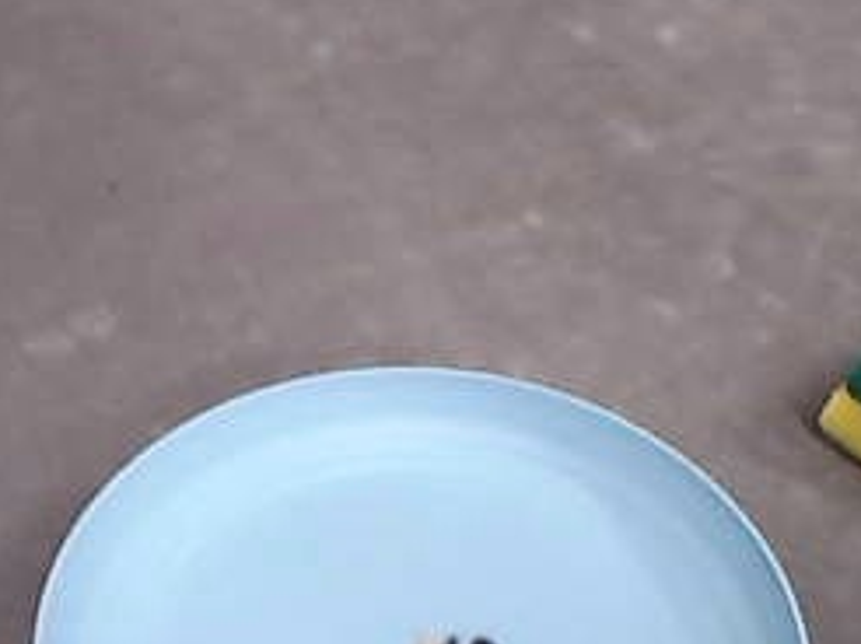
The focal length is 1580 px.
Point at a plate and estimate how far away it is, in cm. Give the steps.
Pixel: (334, 519)
Edge pixels: (31, 637), (801, 613)
Span in the image = sqrt((801 - 31)^2 + (637 - 613)^2) = 770 px
Actual span: about 20.8 cm
Distance = focal length * actual span / span in the image = 1580 * 20.8 / 770 = 42.7 cm
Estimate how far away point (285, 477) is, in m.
0.473
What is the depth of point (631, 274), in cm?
57.9
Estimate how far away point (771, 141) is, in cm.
65.4
